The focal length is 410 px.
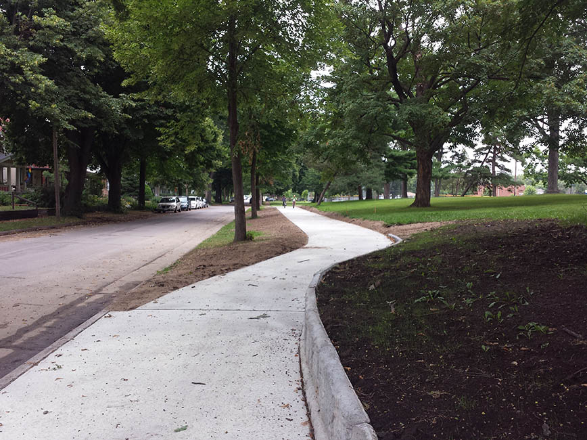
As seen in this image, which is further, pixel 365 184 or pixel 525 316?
pixel 365 184

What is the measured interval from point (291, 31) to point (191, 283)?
6995 millimetres

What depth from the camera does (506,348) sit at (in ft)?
10.2

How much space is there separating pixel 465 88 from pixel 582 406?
76.0ft

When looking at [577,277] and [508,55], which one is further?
[508,55]

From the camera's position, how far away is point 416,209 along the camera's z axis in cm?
2283

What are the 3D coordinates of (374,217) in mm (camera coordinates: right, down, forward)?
(4044, -117, 20500)

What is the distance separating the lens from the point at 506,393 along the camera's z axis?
8.38 feet

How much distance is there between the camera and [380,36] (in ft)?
73.7

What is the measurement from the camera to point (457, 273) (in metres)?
5.30

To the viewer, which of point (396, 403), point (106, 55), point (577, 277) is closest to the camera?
point (396, 403)

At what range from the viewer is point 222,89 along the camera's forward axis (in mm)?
12156

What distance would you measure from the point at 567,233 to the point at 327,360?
5205 mm

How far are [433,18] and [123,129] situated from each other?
17.5 meters

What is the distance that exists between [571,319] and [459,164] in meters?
51.3

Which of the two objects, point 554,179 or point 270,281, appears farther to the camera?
point 554,179

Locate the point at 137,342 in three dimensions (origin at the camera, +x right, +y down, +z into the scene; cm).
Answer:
(-173, 136, 458)

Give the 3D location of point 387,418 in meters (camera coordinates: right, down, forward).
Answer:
(0.57, 1.20, 2.52)

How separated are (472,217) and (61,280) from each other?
1311 cm

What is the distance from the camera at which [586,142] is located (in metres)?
20.7

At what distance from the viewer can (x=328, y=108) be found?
13633mm

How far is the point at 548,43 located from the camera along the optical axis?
2002 centimetres

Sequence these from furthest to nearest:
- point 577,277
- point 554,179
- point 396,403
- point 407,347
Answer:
point 554,179 > point 577,277 > point 407,347 > point 396,403
